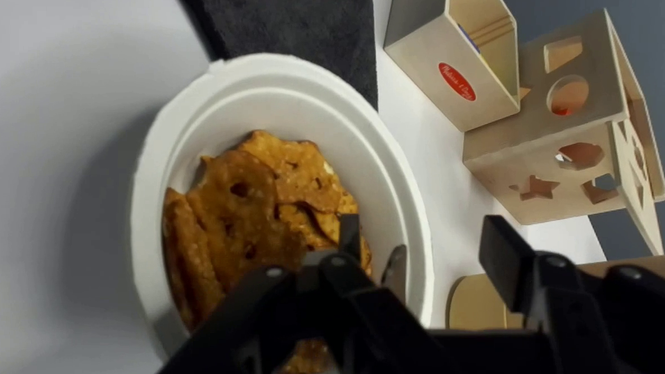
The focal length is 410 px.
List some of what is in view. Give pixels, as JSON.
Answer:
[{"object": "spoon", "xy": [396, 269]}]

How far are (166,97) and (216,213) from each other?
0.219ft

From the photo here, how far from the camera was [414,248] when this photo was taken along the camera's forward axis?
219 mm

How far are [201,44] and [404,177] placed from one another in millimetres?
129

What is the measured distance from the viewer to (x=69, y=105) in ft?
0.556

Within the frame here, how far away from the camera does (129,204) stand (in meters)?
0.119

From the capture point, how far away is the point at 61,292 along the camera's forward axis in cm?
15.2

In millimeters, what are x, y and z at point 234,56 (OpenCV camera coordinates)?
(-53, -70, 225)

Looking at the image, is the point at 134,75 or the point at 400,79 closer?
the point at 134,75

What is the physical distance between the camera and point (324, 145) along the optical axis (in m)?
0.218

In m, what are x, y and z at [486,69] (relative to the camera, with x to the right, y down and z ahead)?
(0.130, -0.100, 0.346)

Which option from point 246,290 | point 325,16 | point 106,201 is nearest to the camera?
point 246,290

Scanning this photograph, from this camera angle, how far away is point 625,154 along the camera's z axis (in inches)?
13.10

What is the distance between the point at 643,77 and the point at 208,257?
1045mm

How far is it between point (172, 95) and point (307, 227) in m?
0.092

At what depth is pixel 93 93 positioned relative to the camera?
17.8cm

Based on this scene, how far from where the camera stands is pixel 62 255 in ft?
0.510

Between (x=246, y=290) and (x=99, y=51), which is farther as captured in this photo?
(x=99, y=51)
